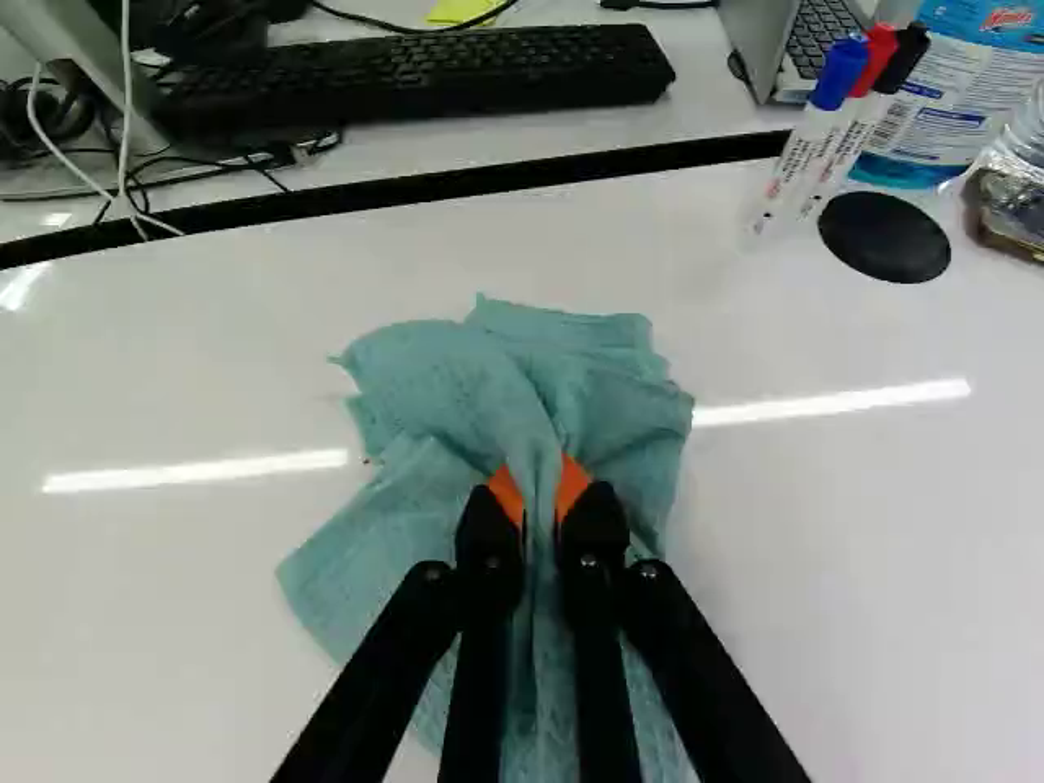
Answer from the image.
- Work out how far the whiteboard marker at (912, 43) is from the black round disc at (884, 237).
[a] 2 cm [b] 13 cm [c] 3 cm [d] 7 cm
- b
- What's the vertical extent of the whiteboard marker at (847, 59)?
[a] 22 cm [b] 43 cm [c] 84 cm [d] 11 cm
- d
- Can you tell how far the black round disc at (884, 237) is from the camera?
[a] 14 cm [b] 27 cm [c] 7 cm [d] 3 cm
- b
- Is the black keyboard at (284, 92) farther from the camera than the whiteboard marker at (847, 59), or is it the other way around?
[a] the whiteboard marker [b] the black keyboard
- b
